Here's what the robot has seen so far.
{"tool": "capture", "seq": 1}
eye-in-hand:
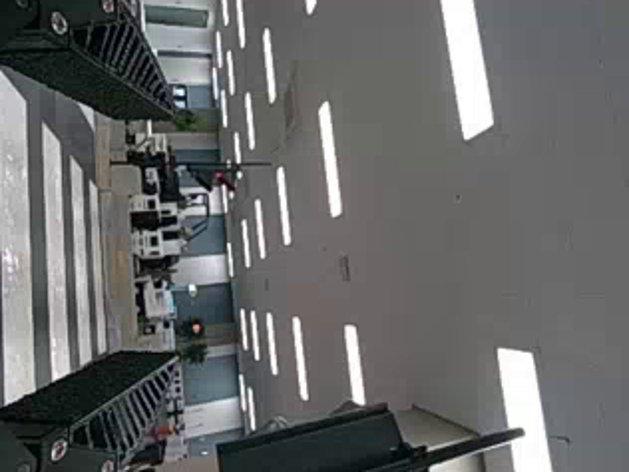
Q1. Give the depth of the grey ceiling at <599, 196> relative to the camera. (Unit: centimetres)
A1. around 165 centimetres

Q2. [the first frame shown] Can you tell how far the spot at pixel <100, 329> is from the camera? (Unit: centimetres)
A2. around 564 centimetres

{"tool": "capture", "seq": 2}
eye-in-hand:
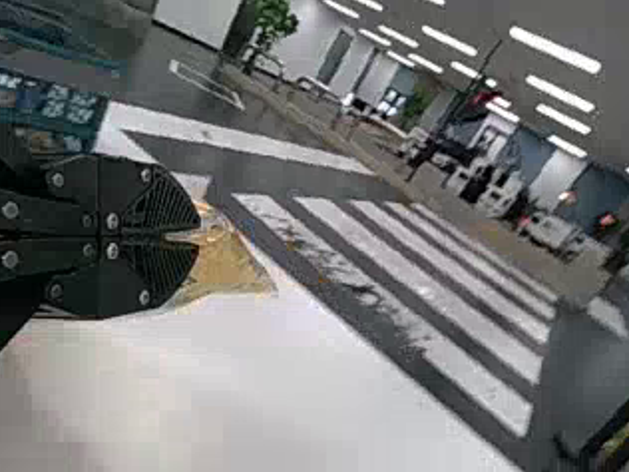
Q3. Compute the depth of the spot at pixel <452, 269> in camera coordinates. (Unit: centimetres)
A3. around 414 centimetres

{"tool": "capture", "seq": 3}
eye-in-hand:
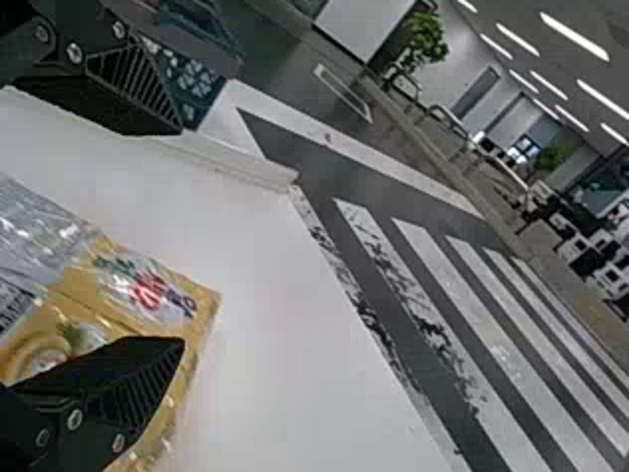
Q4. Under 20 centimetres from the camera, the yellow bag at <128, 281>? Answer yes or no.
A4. no

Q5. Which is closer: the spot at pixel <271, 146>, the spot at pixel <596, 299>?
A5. the spot at pixel <271, 146>

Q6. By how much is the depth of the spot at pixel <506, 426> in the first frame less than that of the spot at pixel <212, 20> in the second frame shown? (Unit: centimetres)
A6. 797 centimetres

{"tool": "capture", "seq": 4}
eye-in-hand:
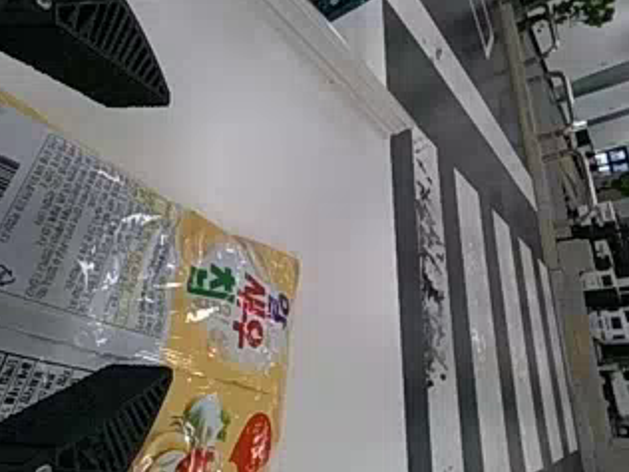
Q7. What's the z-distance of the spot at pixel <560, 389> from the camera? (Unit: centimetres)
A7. around 486 centimetres

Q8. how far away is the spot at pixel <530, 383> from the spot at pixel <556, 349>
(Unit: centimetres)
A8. around 160 centimetres

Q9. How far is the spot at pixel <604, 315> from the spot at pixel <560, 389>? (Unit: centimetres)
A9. around 371 centimetres

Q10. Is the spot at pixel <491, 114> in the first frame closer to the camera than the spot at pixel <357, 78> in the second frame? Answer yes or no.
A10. yes

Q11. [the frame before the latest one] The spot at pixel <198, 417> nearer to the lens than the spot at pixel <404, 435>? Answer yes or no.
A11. yes

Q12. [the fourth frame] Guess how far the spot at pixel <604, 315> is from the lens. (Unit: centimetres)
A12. around 763 centimetres

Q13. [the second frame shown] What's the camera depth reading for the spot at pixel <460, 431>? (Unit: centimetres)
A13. around 51 centimetres

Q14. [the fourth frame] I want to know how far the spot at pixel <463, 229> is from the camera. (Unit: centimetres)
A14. around 320 centimetres

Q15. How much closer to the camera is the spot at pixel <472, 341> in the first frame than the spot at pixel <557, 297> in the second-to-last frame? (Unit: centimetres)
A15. 314 centimetres

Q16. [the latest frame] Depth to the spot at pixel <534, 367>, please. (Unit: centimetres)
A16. around 410 centimetres

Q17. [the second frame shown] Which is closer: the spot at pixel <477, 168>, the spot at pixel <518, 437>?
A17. the spot at pixel <518, 437>

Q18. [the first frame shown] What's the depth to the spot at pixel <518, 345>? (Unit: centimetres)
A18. around 217 centimetres

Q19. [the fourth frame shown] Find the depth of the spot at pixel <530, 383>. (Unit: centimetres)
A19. around 385 centimetres

